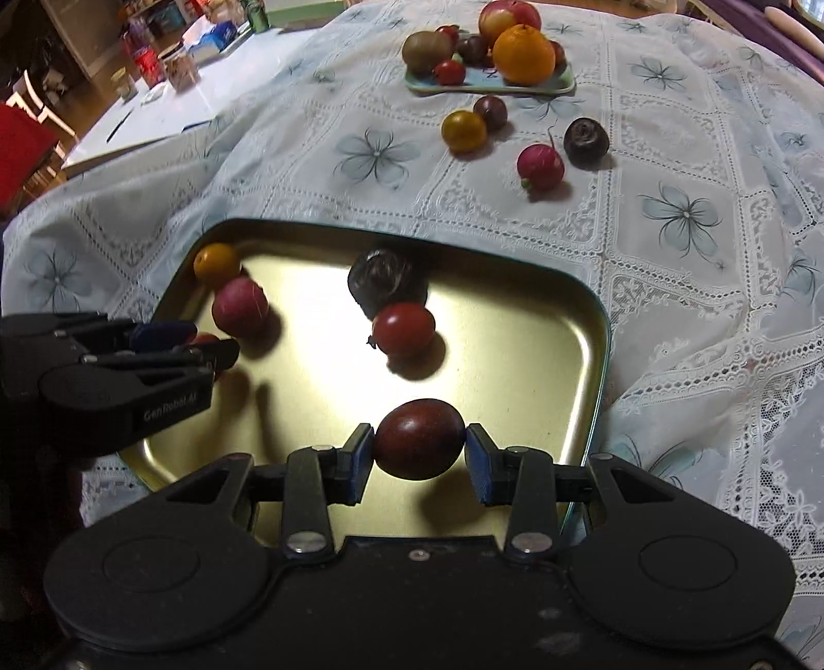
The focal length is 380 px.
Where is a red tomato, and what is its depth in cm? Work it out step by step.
Position in the image: (401, 327)
Edge pixels: (386, 355), (420, 304)
Apparent span = sqrt((420 - 386)^2 + (355 - 304)^2) = 61 px
True span ≈ 3.5 cm
Distance = focal length * true span / apparent span = 380 * 3.5 / 61 = 21.8 cm
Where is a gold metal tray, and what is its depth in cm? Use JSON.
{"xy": [519, 354], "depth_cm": 22.5}
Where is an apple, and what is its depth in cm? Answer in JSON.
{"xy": [499, 15], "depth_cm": 31.3}
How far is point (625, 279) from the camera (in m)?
0.23
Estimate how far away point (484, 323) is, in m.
0.24
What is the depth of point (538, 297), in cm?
22.7
